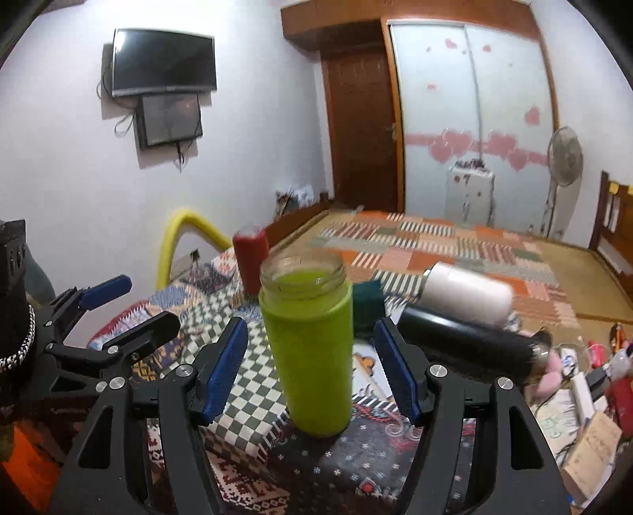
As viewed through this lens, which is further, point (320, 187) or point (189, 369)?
point (320, 187)

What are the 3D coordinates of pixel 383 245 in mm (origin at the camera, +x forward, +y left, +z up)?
(1027, -318, 73)

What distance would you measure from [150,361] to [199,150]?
54.35 inches

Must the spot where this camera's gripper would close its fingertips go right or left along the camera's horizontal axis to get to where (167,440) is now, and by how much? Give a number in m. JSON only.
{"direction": "left", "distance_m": 0.037}

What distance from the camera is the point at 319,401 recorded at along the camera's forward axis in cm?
17.0

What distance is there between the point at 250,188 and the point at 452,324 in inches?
70.80

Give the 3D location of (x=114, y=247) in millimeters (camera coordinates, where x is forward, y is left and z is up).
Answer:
(930, 968, 77)

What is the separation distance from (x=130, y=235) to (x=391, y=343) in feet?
4.365

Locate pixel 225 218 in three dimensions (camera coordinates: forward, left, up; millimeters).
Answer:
(1619, 586, 310)

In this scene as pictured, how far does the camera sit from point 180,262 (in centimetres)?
132.0

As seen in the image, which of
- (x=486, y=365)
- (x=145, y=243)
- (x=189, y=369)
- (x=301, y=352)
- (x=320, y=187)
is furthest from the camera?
(x=320, y=187)

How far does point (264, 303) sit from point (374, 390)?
18.8 centimetres

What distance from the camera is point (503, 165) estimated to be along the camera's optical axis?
1.453 metres

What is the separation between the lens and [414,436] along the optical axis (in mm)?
183

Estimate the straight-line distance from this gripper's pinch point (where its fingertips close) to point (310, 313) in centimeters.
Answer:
1.0

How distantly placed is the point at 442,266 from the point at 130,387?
0.365 m

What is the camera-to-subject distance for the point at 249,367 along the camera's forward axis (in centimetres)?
29.7

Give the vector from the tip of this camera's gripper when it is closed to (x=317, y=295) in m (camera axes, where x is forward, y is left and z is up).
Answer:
(0.008, -0.003, 0.018)

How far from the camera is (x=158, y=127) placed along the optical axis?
93.6 centimetres

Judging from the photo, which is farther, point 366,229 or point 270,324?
point 366,229

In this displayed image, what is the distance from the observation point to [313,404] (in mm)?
173

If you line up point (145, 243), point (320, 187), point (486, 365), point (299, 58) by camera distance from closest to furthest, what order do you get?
point (486, 365) < point (145, 243) < point (299, 58) < point (320, 187)

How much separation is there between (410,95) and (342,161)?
128.6 cm

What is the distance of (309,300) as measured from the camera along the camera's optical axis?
0.447 feet

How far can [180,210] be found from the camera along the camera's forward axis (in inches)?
49.85

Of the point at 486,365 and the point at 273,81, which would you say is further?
the point at 273,81

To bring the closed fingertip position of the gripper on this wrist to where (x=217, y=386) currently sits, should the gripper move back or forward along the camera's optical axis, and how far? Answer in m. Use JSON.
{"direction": "back", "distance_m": 0.060}
